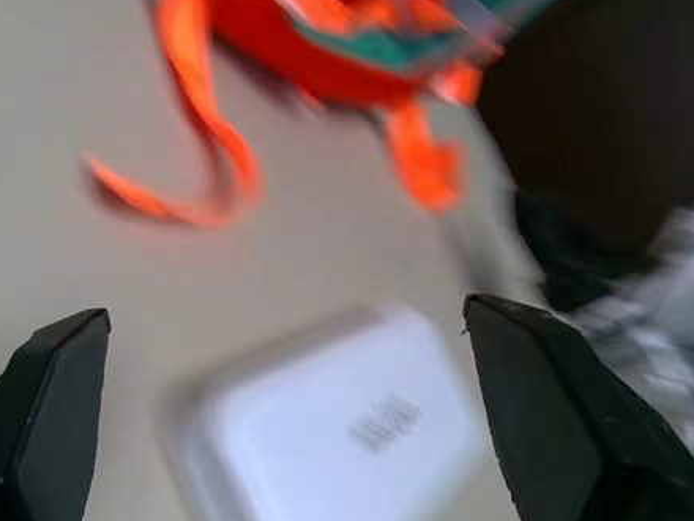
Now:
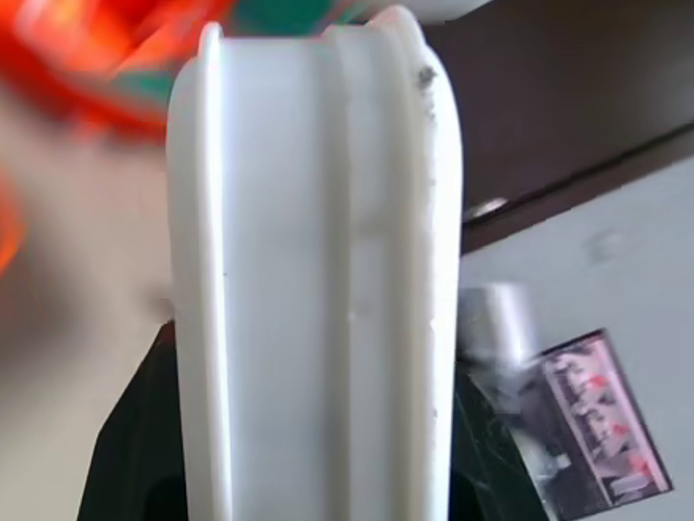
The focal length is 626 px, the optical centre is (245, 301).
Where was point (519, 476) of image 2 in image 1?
on the gripper
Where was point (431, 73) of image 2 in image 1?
moved
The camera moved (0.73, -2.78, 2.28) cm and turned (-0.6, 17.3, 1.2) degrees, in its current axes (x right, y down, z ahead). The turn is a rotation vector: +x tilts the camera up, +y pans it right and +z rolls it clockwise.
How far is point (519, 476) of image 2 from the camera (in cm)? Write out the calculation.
In image 1: it moves with the camera, so can't triangulate
Depth by eye ≈ 7.9 cm
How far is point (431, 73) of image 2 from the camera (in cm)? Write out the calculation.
In image 1: it moved, so can't triangulate
Depth by eye ≈ 7.0 cm
